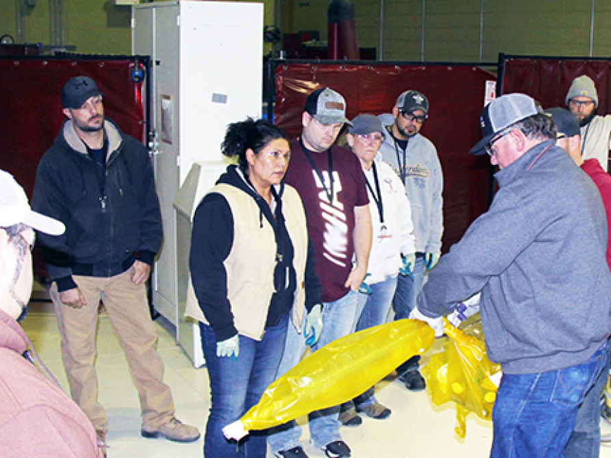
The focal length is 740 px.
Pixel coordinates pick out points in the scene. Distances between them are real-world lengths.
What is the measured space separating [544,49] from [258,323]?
937cm

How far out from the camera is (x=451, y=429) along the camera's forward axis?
408cm

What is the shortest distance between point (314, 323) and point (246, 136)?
3.09 ft

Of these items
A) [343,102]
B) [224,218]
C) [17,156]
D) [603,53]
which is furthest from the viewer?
[603,53]

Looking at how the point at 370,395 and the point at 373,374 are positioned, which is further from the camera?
the point at 370,395

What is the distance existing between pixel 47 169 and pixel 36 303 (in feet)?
9.71

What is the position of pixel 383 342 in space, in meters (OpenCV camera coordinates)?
(0.30, 0.45, 2.91)

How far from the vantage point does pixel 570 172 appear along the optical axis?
8.11ft

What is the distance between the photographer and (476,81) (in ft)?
22.2

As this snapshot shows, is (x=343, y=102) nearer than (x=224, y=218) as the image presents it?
No

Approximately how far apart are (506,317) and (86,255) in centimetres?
201

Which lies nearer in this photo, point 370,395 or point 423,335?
point 423,335

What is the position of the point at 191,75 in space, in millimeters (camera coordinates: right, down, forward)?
(-729, -978, 4721)

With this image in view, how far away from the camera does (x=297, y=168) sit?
3555mm

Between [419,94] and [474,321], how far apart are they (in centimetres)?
151

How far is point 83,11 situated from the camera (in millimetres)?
15386

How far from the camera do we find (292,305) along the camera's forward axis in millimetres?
3123

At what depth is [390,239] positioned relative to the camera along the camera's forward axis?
3.94 metres

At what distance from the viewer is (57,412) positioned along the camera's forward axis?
117cm

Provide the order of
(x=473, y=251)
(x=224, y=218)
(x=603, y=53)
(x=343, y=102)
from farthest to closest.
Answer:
1. (x=603, y=53)
2. (x=343, y=102)
3. (x=224, y=218)
4. (x=473, y=251)

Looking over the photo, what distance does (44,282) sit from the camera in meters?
6.06

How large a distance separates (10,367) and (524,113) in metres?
1.92

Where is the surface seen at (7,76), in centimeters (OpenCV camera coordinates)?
(-234, -120, 577)
